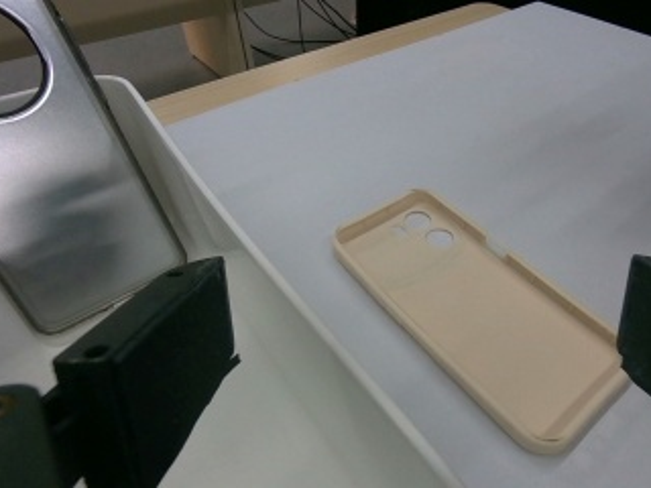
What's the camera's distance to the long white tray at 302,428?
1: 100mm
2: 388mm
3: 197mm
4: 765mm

3

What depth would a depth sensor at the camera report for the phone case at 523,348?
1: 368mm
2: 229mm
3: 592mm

2

